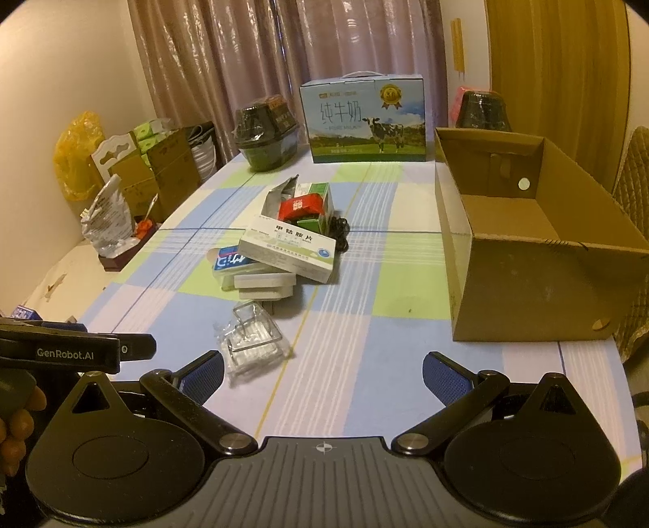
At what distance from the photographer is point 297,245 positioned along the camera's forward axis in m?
0.359

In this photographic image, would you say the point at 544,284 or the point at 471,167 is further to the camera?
the point at 471,167

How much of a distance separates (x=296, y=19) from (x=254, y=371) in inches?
60.84

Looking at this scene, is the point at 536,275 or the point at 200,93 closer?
the point at 536,275

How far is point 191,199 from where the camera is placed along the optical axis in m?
0.634

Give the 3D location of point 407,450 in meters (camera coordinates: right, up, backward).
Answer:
(0.018, -0.036, -0.055)

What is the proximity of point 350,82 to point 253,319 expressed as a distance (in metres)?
0.531

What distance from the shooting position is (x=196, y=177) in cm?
156.5

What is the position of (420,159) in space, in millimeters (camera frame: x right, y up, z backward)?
(224, 271, -619)

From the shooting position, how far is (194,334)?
1.127 ft

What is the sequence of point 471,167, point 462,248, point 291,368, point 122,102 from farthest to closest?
point 122,102, point 471,167, point 291,368, point 462,248

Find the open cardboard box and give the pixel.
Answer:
(528,259)

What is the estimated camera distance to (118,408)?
5.9 cm

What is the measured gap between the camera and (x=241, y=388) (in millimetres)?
283

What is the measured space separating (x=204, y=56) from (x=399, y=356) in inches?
67.51

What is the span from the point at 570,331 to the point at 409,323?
6.99 inches

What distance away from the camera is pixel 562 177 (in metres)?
0.329

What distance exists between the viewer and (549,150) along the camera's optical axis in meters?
0.356
